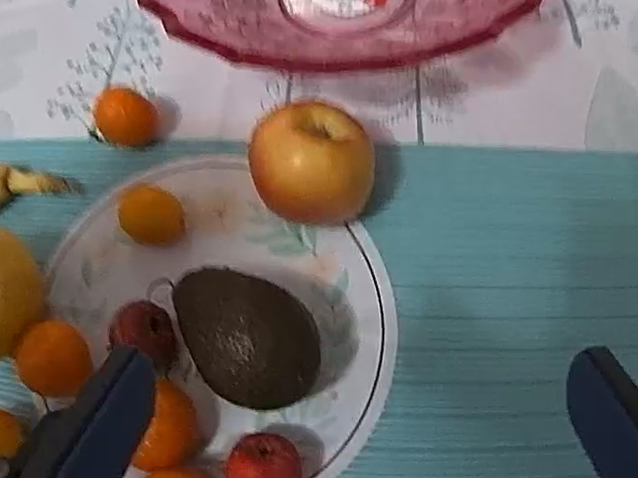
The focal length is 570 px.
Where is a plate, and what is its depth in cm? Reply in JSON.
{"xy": [360, 299], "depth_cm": 28.8}
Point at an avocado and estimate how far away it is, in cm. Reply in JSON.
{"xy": [248, 338], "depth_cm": 22.8}
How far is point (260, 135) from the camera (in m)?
0.274
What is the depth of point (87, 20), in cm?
39.5
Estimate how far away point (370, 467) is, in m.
0.248
